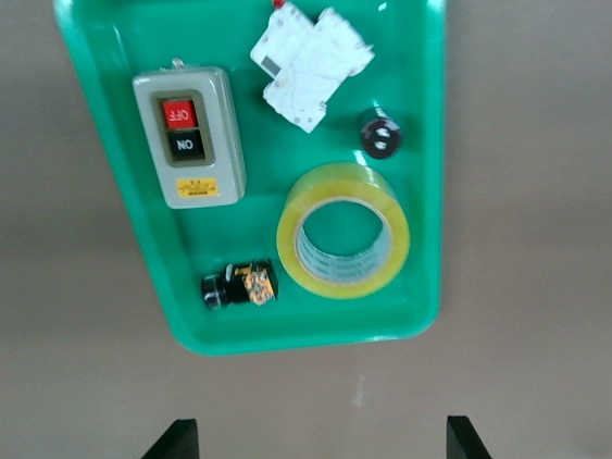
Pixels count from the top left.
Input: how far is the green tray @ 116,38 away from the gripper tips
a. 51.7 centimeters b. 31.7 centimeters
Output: b
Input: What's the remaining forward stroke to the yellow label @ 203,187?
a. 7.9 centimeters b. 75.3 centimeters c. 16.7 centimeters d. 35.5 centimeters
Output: c
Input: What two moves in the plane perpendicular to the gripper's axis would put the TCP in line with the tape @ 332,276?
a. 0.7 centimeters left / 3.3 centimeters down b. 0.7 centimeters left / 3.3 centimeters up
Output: b
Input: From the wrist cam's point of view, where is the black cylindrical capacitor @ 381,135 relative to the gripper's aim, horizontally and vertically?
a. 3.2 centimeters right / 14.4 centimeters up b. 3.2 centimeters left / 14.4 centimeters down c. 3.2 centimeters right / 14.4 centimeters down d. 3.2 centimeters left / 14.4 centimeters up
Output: a
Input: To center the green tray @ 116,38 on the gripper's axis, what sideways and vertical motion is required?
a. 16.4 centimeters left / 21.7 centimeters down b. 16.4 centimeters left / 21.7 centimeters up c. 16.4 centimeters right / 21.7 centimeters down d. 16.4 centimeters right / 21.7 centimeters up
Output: b
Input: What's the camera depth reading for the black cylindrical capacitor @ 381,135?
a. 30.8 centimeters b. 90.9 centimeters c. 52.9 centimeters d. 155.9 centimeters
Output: a
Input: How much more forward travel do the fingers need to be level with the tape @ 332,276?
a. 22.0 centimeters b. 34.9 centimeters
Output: a
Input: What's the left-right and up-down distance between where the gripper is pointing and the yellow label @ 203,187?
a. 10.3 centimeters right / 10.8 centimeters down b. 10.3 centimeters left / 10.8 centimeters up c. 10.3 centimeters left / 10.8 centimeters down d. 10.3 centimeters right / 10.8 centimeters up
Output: b
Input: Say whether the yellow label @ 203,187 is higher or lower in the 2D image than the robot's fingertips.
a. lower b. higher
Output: b
